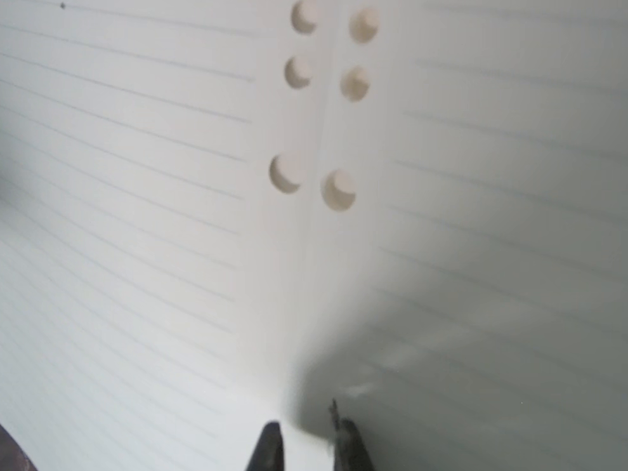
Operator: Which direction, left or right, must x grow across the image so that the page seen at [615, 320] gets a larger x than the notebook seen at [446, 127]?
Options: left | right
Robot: right
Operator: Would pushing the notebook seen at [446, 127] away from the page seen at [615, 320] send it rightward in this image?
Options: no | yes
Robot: no
